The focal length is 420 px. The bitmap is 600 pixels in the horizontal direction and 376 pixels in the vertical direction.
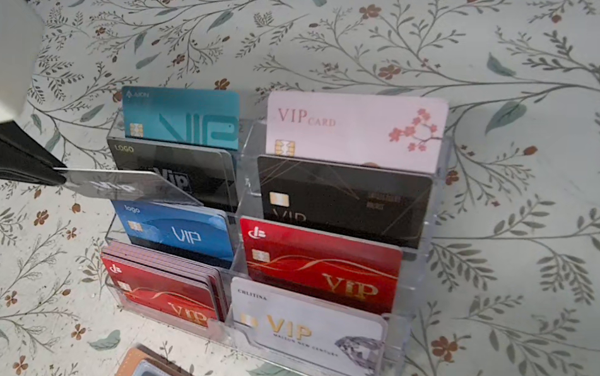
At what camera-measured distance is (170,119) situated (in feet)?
0.87

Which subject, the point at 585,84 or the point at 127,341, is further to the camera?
the point at 585,84

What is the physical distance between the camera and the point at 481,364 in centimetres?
26.4

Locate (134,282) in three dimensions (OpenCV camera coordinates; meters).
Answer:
(-0.113, 0.060, 0.271)

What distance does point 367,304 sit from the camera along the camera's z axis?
0.838 ft

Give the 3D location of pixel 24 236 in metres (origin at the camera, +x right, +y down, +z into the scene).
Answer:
(-0.260, 0.041, 0.353)

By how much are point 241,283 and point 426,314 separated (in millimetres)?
115

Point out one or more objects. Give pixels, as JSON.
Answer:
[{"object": "held card", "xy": [123, 183]}]

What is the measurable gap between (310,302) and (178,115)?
13.2cm

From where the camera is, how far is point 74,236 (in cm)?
34.5

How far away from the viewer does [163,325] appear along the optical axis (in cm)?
29.3

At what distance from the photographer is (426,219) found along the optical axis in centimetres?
23.3

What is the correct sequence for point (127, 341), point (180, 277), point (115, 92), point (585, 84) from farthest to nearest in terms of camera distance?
point (115, 92), point (585, 84), point (127, 341), point (180, 277)

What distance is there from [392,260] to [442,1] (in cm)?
28.1

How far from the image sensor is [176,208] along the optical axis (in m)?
0.25

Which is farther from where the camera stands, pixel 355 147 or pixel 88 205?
pixel 88 205

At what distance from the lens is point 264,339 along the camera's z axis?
0.27 m

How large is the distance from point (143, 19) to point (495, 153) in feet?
1.29
